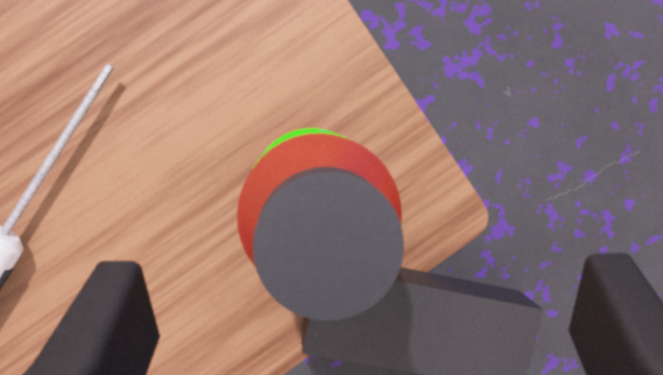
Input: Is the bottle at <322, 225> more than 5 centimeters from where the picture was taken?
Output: Yes
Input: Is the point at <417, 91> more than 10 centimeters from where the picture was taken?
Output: Yes
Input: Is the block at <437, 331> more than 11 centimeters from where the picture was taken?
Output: Yes
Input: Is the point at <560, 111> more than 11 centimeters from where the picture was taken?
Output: Yes
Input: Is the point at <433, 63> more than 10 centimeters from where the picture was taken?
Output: Yes
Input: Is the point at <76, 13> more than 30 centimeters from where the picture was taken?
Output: No
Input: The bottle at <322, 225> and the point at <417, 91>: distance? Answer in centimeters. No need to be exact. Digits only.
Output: 13
